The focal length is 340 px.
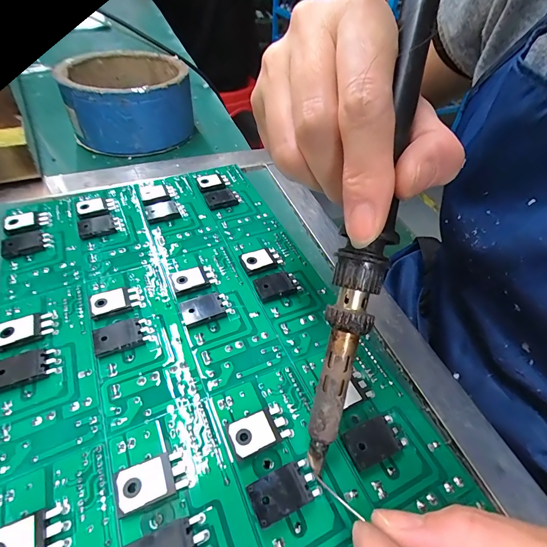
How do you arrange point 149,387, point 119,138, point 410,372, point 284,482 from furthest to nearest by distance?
1. point 119,138
2. point 410,372
3. point 149,387
4. point 284,482

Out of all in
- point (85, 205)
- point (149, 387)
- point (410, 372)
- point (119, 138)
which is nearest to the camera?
point (149, 387)

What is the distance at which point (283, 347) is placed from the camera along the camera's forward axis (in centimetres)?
17.6

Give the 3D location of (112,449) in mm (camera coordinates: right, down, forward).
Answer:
(-66, 73, 139)

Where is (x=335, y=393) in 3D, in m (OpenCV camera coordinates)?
(0.024, 0.046, 0.131)

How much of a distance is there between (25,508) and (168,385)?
0.211ft

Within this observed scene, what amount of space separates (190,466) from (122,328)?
75 mm

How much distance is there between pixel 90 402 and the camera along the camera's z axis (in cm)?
15.2

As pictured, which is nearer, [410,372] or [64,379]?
[64,379]

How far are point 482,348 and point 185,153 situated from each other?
1.027 feet

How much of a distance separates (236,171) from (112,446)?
221 millimetres

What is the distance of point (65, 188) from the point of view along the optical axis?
0.299 meters

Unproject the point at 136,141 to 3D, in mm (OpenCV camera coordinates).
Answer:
(-132, -127, 325)

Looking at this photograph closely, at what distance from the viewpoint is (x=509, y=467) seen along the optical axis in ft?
0.532

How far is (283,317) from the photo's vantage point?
19.0 cm

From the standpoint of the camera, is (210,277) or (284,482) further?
(210,277)

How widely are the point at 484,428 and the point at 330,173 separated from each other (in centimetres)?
15.3

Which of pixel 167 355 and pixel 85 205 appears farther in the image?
pixel 85 205

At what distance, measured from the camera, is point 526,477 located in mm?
160

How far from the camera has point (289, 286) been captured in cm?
19.9

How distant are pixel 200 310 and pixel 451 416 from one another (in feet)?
0.474

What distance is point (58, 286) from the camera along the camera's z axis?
19.6cm

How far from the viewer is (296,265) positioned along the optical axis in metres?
0.219
